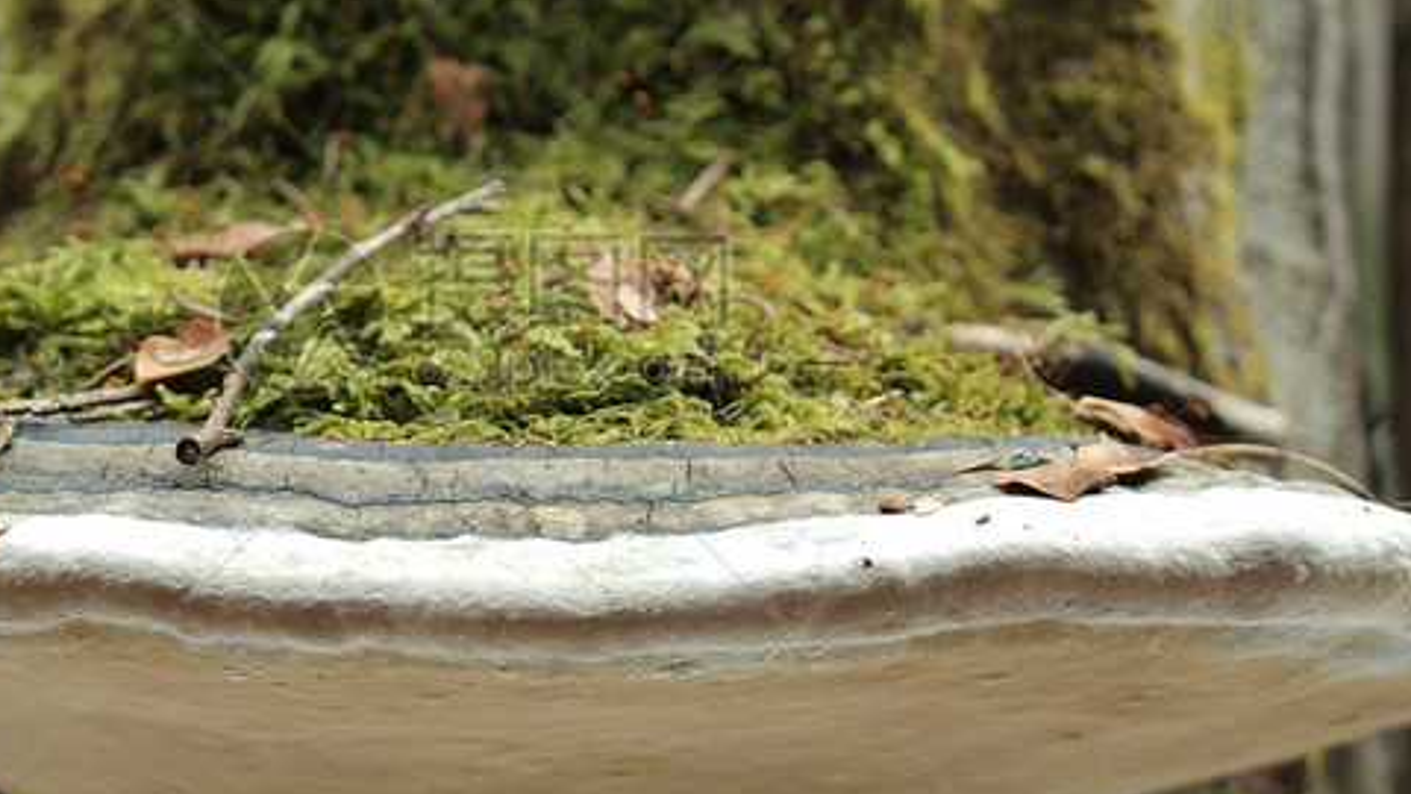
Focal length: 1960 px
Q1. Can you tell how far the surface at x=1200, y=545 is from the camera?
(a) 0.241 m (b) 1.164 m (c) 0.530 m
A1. (a) 0.241 m

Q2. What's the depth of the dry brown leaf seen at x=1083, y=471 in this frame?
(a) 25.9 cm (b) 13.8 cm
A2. (a) 25.9 cm

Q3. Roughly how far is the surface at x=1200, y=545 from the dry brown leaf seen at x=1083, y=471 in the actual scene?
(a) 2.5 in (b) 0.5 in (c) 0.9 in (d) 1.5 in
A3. (c) 0.9 in

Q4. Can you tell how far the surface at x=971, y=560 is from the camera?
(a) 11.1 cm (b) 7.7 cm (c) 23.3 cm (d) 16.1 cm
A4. (c) 23.3 cm

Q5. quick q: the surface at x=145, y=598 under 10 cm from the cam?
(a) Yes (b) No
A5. (b) No

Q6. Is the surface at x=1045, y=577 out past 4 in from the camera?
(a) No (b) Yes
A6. (b) Yes

